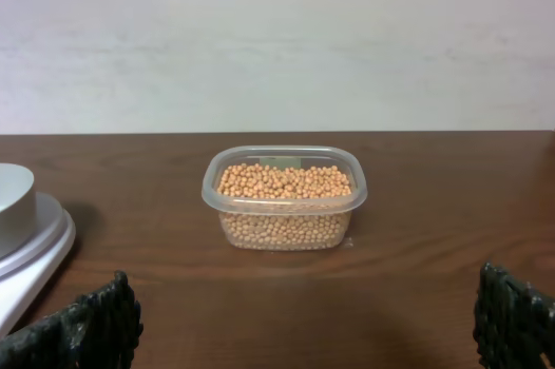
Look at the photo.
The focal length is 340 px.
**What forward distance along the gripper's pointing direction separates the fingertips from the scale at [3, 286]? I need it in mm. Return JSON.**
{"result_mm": 144}

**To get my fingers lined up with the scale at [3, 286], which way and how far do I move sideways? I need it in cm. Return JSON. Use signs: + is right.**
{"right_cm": -24}

